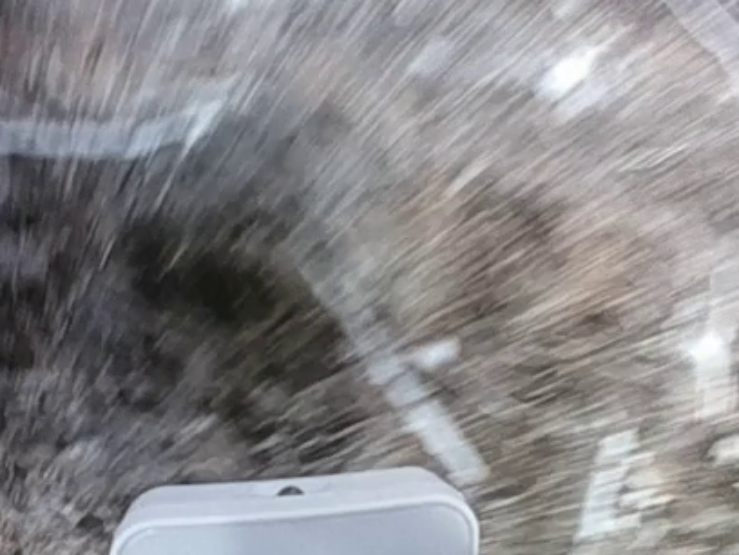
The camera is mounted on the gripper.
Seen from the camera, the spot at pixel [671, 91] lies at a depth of 23 centimetres.
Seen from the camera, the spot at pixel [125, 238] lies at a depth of 16 centimetres.
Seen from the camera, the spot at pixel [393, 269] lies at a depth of 18 centimetres.
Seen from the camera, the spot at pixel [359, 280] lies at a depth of 18 centimetres.
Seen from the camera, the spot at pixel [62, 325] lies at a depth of 15 centimetres.
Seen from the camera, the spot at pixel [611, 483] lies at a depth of 20 centimetres.
